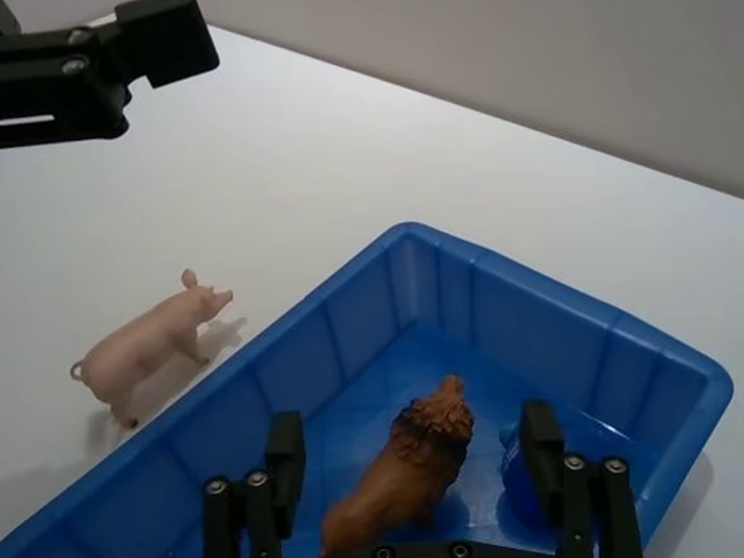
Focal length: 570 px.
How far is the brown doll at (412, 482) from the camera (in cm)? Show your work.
Real size ≈ 3.2 cm
Edge pixels: (378, 457), (440, 502)
Size in pixels = √((440 − 378)² + (502 − 457)²) = 77 px
Distance = focal length × real size ÷ size in pixels = 570 × 3.2 ÷ 77 = 23.7 cm
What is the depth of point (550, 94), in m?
0.483
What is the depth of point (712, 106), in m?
0.398
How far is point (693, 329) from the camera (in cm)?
33.5
